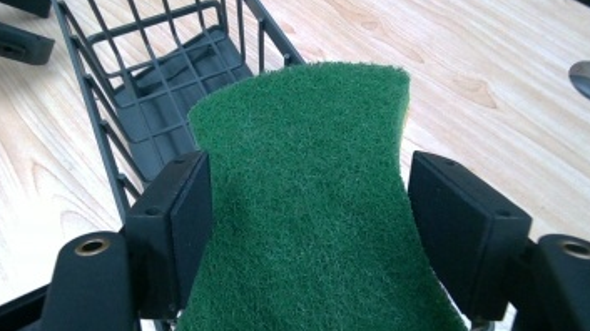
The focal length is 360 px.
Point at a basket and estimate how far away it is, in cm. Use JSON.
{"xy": [169, 14], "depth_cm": 22.8}
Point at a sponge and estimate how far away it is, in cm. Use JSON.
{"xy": [318, 293], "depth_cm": 8.8}
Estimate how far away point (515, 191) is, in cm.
24.4
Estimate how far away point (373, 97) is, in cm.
12.3
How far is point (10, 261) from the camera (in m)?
0.21
